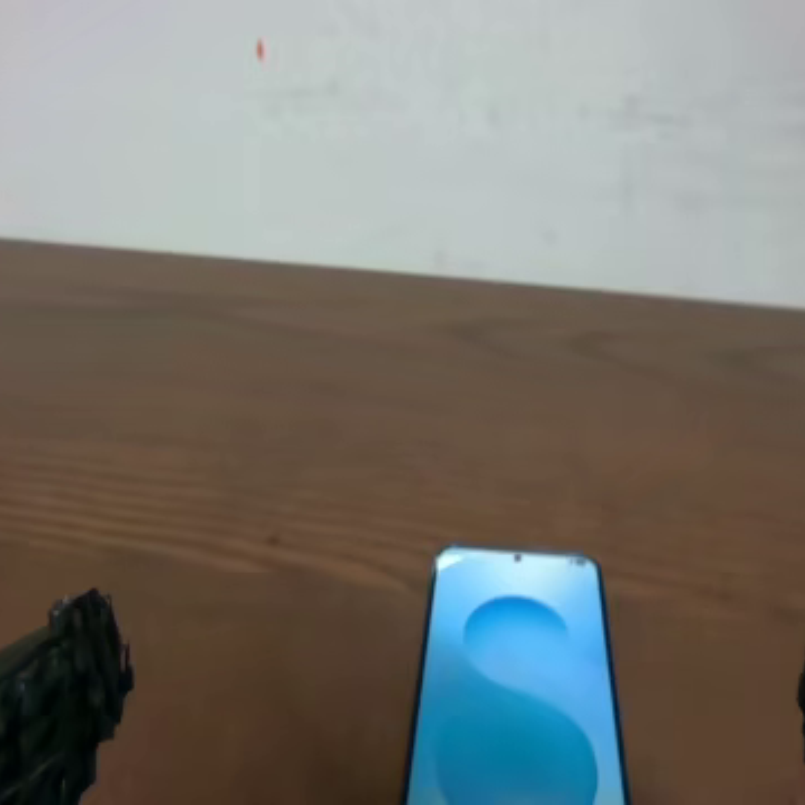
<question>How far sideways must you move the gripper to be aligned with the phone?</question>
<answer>right: 0.018 metres</answer>
